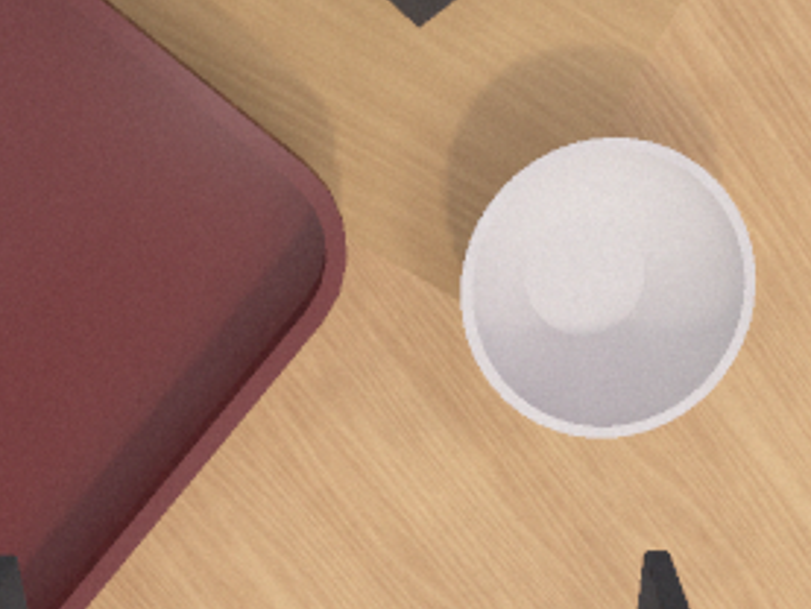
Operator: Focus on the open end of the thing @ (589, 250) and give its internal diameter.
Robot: 10.2 cm.
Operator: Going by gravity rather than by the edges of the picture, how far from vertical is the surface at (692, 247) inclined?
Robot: 45 degrees.
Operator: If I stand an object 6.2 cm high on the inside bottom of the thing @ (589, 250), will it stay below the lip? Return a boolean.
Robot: False
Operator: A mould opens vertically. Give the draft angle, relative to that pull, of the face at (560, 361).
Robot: 51 degrees.
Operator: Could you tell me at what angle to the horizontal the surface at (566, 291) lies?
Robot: 0 degrees.
